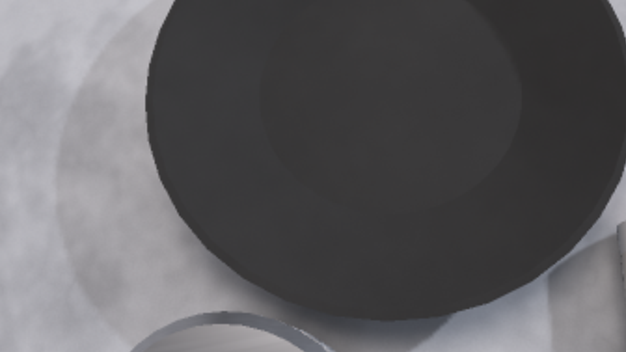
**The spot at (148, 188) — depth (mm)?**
214 millimeters

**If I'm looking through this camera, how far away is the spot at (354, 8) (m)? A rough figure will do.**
0.22 meters

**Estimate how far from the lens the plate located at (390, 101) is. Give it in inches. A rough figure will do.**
8 inches

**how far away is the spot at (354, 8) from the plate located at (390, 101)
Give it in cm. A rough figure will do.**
4 centimeters

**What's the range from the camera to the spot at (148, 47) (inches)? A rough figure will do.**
9 inches

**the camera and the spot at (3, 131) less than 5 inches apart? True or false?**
False

